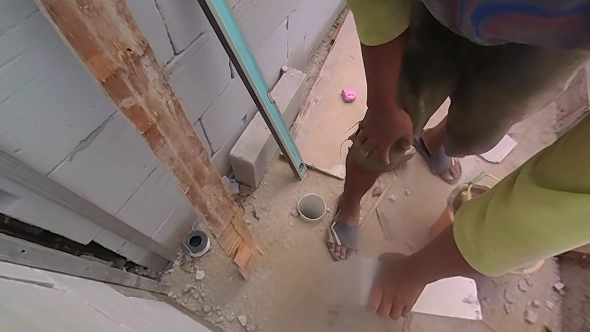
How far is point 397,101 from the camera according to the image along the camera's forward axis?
568mm

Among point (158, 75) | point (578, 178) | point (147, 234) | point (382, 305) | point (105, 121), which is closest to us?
point (578, 178)

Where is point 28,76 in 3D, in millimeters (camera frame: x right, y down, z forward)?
(-379, -128, 375)

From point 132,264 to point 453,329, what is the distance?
1.077 meters

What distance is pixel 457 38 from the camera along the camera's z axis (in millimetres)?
517

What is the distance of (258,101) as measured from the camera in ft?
2.630

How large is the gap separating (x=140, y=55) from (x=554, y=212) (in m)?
0.576

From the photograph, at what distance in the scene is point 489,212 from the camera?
341 mm

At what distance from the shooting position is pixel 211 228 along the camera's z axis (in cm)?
68.5

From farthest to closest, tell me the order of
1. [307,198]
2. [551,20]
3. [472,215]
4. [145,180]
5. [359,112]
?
[359,112], [307,198], [145,180], [472,215], [551,20]

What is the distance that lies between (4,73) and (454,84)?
2.473 ft

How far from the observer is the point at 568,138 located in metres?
0.254

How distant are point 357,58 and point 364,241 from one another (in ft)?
3.552

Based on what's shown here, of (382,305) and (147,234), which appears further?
(147,234)

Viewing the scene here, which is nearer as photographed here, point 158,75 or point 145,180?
point 158,75

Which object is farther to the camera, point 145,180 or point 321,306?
point 321,306

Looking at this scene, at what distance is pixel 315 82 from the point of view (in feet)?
4.824

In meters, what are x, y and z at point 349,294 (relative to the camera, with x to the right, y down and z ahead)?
(0.199, 0.474, 0.972)

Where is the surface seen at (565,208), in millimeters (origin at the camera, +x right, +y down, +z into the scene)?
(263, 41, 256)

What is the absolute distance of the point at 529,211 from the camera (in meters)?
0.283

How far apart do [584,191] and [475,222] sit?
0.147 meters

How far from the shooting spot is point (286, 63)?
127.8cm

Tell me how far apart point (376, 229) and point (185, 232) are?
0.753m
